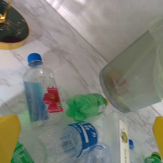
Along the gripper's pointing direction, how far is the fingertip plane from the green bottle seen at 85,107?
Approx. 6 inches
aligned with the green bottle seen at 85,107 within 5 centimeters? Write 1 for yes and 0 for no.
0
